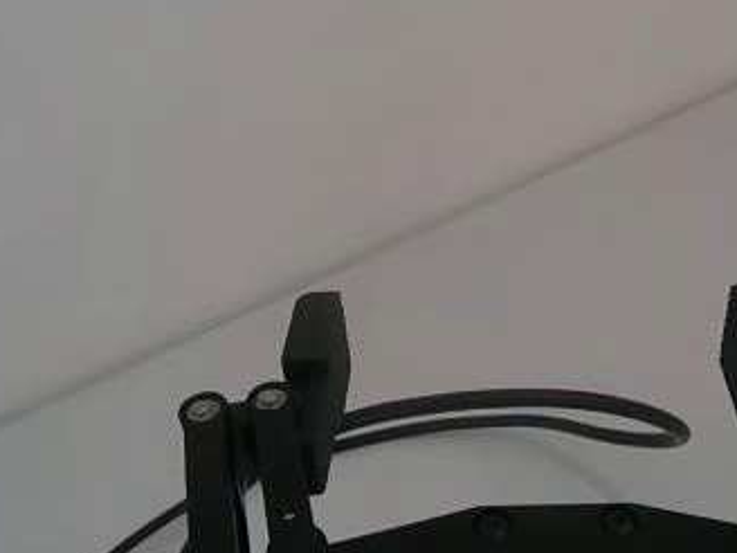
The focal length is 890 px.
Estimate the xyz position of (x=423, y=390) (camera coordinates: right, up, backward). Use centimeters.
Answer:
(2.5, -5.0, -39.6)

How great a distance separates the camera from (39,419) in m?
0.474

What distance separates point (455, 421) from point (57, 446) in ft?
0.659

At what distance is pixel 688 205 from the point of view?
0.445 meters

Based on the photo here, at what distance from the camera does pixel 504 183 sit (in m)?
0.546

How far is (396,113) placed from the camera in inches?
19.78

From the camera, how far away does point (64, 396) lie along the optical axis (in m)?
0.488

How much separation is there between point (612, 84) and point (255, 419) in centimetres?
43.9

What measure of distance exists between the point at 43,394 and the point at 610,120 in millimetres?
359

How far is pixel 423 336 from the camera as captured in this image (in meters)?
0.433

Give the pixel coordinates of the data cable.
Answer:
[574, 405]

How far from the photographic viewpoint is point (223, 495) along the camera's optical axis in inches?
5.57

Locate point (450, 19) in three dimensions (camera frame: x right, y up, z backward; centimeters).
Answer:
(4.6, 14.4, -48.8)

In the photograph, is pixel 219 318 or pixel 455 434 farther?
pixel 219 318

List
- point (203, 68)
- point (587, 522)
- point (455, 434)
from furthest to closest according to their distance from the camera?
point (203, 68) > point (455, 434) > point (587, 522)

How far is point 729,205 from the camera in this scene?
1.413 feet

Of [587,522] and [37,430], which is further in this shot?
[37,430]

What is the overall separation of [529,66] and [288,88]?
14.6 cm
